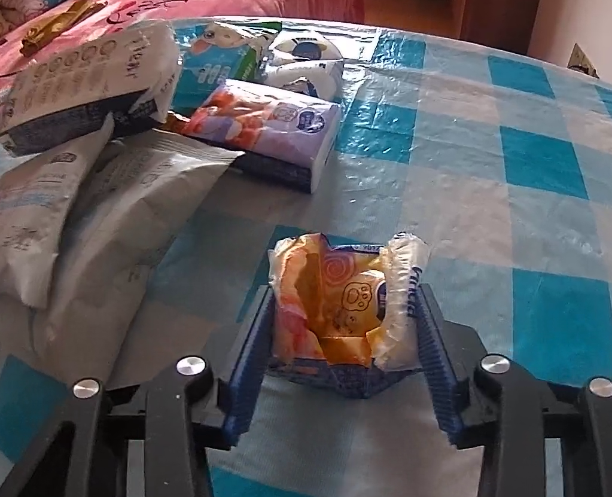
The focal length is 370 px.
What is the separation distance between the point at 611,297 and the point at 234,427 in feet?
0.588

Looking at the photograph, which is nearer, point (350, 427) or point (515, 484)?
point (515, 484)

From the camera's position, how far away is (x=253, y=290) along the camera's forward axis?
6.30 inches

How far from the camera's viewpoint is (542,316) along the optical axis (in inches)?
5.47

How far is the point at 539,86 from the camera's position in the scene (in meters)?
0.241

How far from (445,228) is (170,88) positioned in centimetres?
15.6

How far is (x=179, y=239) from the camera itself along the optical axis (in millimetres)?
178

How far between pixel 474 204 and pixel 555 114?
133 mm

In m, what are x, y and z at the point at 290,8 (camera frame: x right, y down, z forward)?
(-0.057, -0.626, 0.825)

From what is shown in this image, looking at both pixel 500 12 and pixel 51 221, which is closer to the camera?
pixel 51 221

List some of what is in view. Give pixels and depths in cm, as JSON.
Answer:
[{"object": "crumpled yellow tissue pack", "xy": [340, 304], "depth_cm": 12.3}, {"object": "grey box-like bag", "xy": [89, 88], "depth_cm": 16.0}, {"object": "purple tissue pack", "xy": [268, 130], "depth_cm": 17.3}, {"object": "checked tablecloth", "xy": [526, 166], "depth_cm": 19.0}]

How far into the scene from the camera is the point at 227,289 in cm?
16.1

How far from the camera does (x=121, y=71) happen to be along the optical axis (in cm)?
16.0

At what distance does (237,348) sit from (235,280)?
0.253 ft

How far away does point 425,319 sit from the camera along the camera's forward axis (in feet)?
0.318

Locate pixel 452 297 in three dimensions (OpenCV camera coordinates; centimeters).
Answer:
(6.3, 2.2, 15.0)

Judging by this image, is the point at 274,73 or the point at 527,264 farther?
the point at 274,73

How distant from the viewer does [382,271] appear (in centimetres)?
12.5
